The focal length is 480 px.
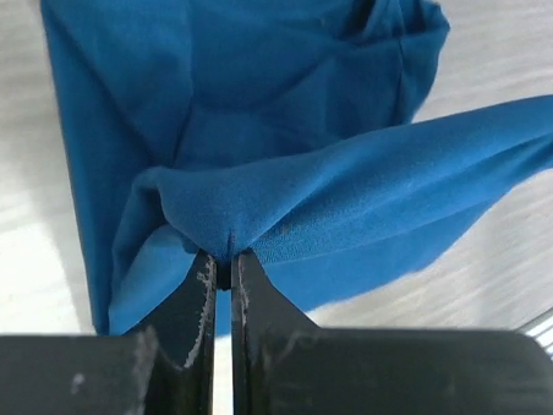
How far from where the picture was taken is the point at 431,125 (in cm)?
20.3

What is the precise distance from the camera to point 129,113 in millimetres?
232

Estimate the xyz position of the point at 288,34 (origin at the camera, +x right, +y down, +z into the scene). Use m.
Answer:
(0.007, -0.100, 0.277)

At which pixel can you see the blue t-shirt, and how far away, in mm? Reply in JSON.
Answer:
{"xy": [250, 140], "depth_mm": 268}

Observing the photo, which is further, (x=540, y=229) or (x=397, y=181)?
(x=540, y=229)

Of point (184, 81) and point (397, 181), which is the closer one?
point (397, 181)

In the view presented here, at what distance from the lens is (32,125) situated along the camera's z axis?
219 mm

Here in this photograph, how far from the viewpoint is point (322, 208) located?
167 mm

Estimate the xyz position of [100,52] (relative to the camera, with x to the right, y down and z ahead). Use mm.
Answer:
(-82, -72, 215)

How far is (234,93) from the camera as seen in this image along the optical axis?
0.878 ft

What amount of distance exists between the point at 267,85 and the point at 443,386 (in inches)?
10.15

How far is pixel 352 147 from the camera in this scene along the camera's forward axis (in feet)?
0.595

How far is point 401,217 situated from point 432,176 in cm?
1.9

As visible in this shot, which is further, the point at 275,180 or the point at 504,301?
the point at 504,301

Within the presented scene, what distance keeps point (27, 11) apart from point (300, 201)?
15.1 centimetres

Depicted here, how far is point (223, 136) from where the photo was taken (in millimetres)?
261

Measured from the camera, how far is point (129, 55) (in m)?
0.223

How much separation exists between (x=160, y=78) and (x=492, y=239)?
14.55 inches
